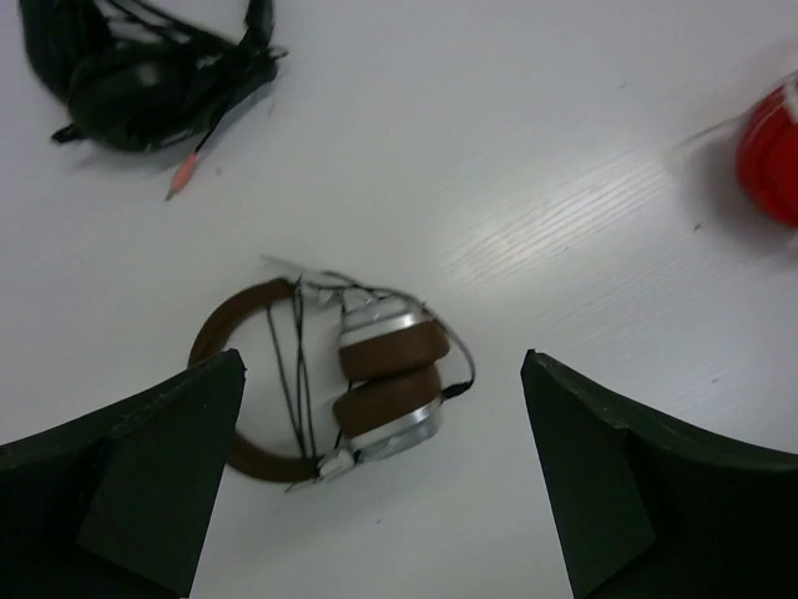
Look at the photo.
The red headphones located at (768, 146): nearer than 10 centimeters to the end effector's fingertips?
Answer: no
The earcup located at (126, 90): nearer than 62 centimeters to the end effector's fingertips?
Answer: yes
